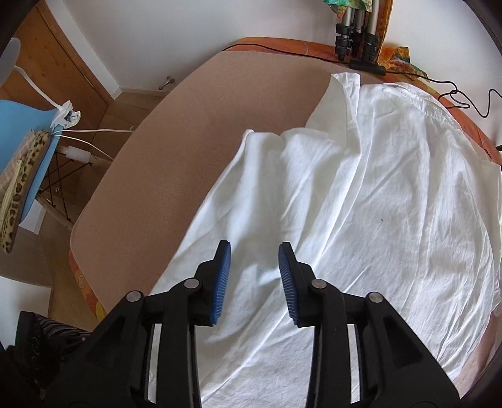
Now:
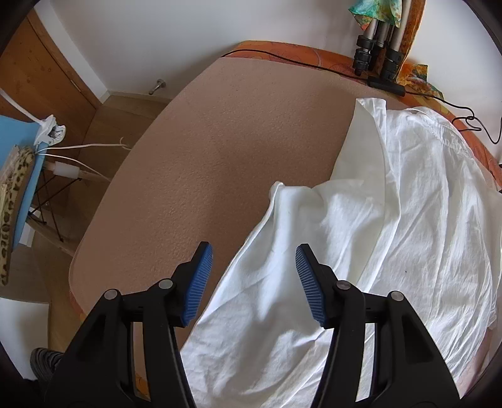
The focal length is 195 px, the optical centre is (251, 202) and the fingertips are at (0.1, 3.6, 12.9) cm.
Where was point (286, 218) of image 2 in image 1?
[255, 157]
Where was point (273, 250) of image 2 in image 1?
[241, 182]
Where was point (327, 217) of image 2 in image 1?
[286, 149]
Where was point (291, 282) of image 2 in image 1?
[259, 218]
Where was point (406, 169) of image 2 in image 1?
[379, 130]
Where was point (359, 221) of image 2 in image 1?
[319, 156]
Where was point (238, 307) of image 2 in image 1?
[211, 241]
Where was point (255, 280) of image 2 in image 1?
[225, 211]
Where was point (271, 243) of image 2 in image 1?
[240, 176]
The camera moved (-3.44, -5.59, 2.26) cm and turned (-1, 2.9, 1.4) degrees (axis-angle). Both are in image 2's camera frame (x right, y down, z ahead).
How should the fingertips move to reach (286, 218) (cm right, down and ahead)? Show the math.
Same point in image 1: (255, 157)
Lens distortion: small
With the camera's turn undone = (255, 157) rotated by (1, -2.9, -1.4) degrees = (244, 153)
Parallax in y = 153 - 218 = -65 px
Pixels from centre = 153 - 202 = -49 px
Depth = (focal length × move down - pixels from centre × move ahead) / parallax = (195 × (-5.59) - (-49) × 2.26) / (-65) = (-1090.05 - (-110.74)) / (-65) = -979.31 / (-65) = 15.1 cm
Right of the camera = (x - centre x) × depth / focal length = (286 - 251) × 15.1 / 195 = 2.7 cm
Down from the camera = (y - centre y) × depth / focal length = (218 - 202) × 15.1 / 195 = 1.2 cm
Offset = (right, down, depth) - fingertips = (2.7, 1.2, 15.1) - (0.1, 3.6, 12.9) = (2.6, -2.4, 2.2) cm
Between the fingers? no
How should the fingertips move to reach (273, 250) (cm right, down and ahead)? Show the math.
Same point in image 1: (241, 182)
Lens distortion: small
With the camera's turn undone = (241, 182) rotated by (1, -2.9, -1.4) degrees = (231, 179)
Parallax in y = 179 - 250 = -71 px
Pixels from centre = 179 - 202 = -23 px
Depth = (focal length × move down - pixels from centre × move ahead) / parallax = (195 × (-5.59) - (-23) × 2.26) / (-71) = (-1090.05 - (-51.98)) / (-71) = -1038.07 / (-71) = 14.6 cm
Right of the camera = (x - centre x) × depth / focal length = (273 - 251) × 14.6 / 195 = 1.6 cm
Down from the camera = (y - centre y) × depth / focal length = (250 - 202) × 14.6 / 195 = 3.6 cm
Offset = (right, down, depth) - fingertips = (1.6, 3.6, 14.6) - (0.1, 3.6, 12.9) = (1.5, 0.0, 1.7) cm
Between the fingers? no
